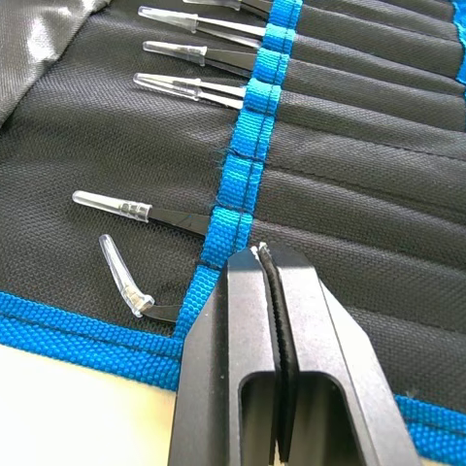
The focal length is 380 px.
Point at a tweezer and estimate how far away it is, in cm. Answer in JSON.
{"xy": [225, 29], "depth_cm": 15.8}
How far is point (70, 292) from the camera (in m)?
0.10
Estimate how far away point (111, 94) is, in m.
0.13
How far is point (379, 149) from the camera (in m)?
0.13
